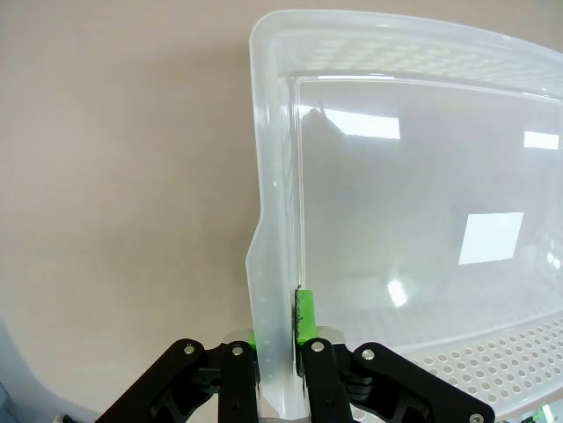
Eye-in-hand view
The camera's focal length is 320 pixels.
### The spot at (86, 99) is it farther from camera than the spot at (287, 312)? Write 1 for yes and 0 for no.
1

### The spot at (117, 313) is it farther from camera than the spot at (383, 145)? Write 1 for yes and 0 for no.
1

### The spot at (446, 78) is it farther from camera than the spot at (74, 352)? Write 1 for yes and 0 for no.
0

### Estimate the distance from the camera to the spot at (51, 226). Tell me briefly.
About 0.219m.

